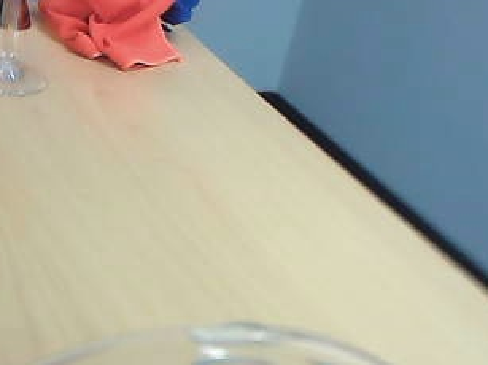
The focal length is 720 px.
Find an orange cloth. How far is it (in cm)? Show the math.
Pixel: (108, 10)
Endpoints: (42, 12), (167, 8)
Span in the image = sqrt((167 - 42)^2 + (12 - 8)^2) = 125 px
Real span: about 13.8 cm
Distance = focal length * real span / span in the image = 720 * 13.8 / 125 = 79.5 cm
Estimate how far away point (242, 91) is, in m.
0.85
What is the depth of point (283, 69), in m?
2.62
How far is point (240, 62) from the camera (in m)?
2.51
